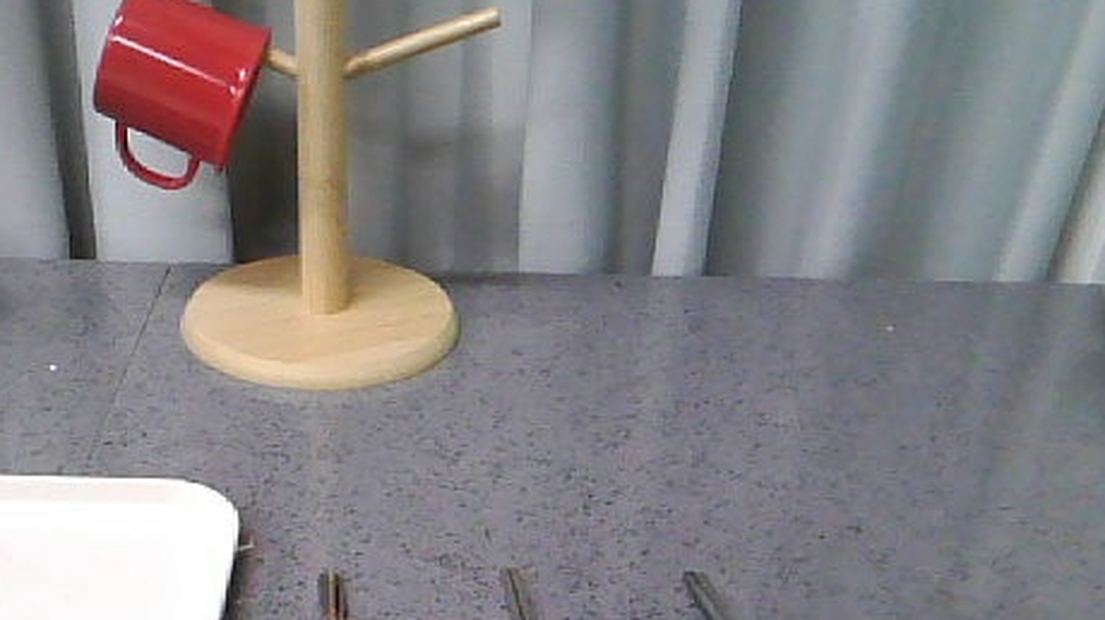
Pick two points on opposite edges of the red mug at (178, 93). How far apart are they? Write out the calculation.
True size: about 6.8 cm
Edges: (99, 64), (240, 117)
Size in the image = sqrt((240 - 99)^2 + (117 - 64)^2) = 151 px
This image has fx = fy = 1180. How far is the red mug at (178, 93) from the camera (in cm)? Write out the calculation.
Distance from the camera = focal length * true size / size in the image = 1180 * 6.8 / 151 = 53.1 cm
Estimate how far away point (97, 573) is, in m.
0.456
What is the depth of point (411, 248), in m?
0.735
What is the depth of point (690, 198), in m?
0.699
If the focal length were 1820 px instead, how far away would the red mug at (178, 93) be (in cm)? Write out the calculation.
Distance from the camera = focal length * true size / size in the image = 1820 * 6.8 / 151 = 82.0 cm
